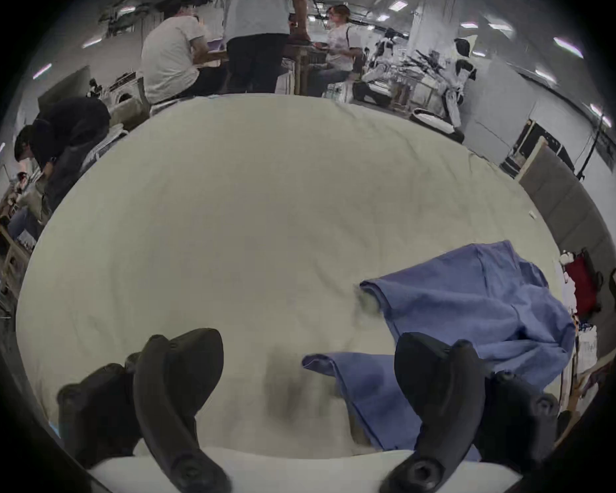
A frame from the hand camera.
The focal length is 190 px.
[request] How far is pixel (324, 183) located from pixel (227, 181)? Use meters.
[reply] About 0.144 m, straight-line.
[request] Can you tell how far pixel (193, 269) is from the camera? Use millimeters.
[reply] 171 mm from the camera.
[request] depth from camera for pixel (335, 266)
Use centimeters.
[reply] 19.1 cm, roughly.
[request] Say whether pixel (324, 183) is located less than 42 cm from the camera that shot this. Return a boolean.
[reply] True
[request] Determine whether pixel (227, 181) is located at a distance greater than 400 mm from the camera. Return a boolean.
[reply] False
